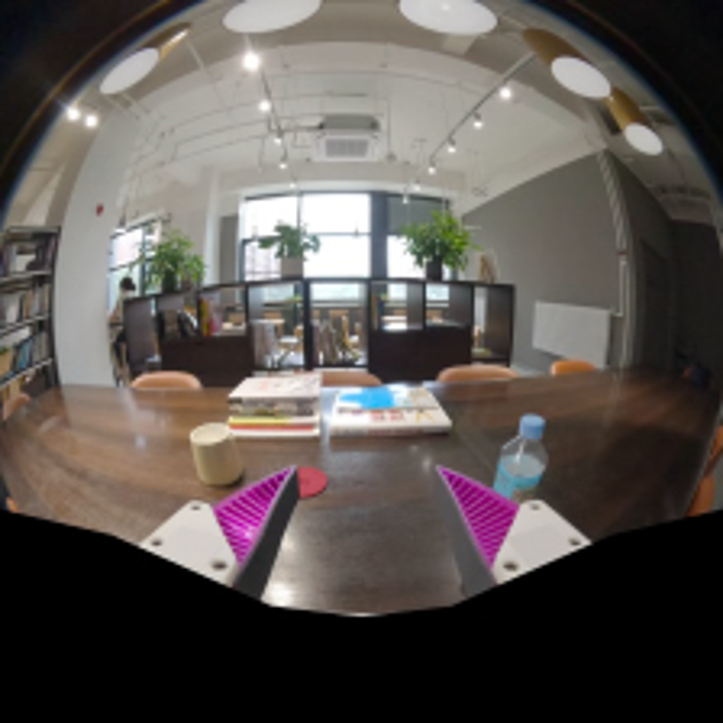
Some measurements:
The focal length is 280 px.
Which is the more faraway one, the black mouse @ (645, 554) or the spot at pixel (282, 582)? not in this picture
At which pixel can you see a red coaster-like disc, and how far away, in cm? (311, 482), 44.6 cm
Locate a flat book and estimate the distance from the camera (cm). (388, 411), 68.6 cm
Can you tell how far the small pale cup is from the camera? ~40.1 cm
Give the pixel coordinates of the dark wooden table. (363, 479)
